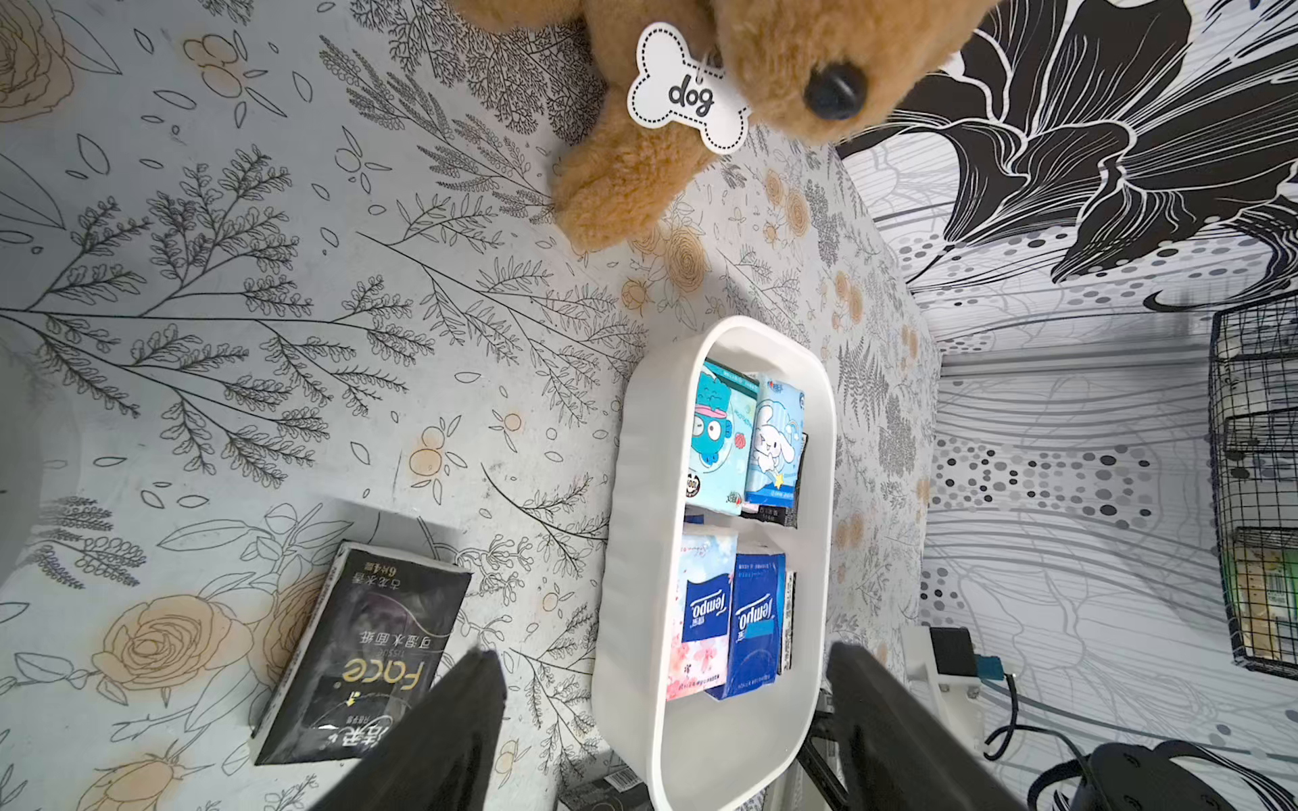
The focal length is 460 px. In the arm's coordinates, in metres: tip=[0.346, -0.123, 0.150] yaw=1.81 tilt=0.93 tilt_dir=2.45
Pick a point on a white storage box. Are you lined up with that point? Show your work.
White storage box: pixel (705, 747)
Going straight down, the gripper lands at: (429, 554)
Offset right in the picture: about 0.143 m
Offset up in the picture: about -0.127 m
Picture right, in the arm's axes = (cos(yaw), sin(yaw)) = (cos(1.81), sin(1.81)) = (-0.237, 0.972)
Picture up, in the arm's axes = (-sin(yaw), cos(yaw)) = (-0.972, -0.237)
Move = offset right * picture right + offset up * picture up = 0.143 * (-0.237, 0.972) + (-0.127) * (-0.972, -0.237) = (0.090, 0.169) m
Goal = tip + move = (0.346, -0.123) + (0.090, 0.169) = (0.436, 0.046) m
Length of the move = sqrt(0.090^2 + 0.169^2) = 0.191 m
Lined up (within 0.02 m)? 0.191 >= 0.02, so no
